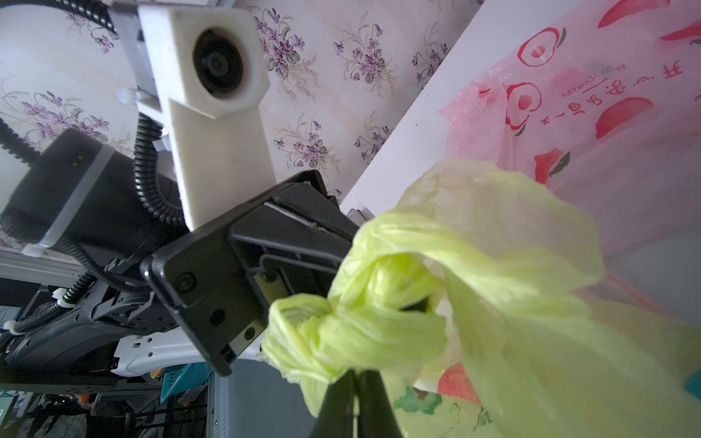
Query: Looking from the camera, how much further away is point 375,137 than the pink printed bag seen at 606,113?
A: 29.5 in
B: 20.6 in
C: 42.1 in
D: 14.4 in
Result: D
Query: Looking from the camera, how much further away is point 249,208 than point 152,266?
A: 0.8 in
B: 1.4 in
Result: A
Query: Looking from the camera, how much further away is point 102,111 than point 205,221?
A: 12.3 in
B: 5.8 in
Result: A
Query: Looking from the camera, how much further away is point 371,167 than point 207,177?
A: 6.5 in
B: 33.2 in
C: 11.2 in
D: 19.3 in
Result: D
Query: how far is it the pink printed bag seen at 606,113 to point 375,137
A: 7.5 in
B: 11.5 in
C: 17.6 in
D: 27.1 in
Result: C
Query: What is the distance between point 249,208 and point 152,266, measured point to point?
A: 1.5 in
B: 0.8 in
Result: A
